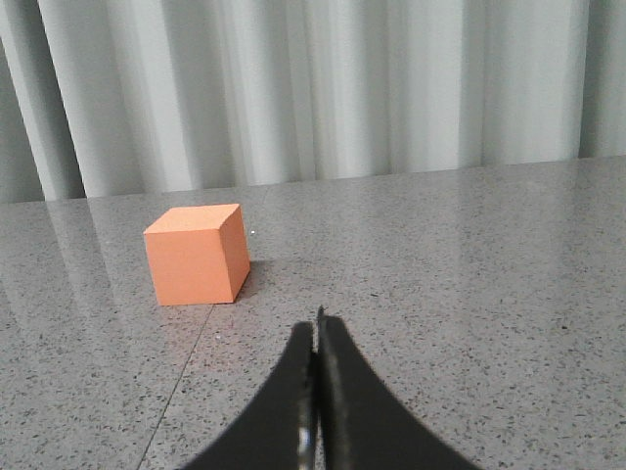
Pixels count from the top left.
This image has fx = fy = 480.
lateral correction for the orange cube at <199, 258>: left
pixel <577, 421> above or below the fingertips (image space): below
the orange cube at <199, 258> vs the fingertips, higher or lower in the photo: higher
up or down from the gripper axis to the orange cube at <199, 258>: down
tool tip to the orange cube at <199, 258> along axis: 9.1 inches
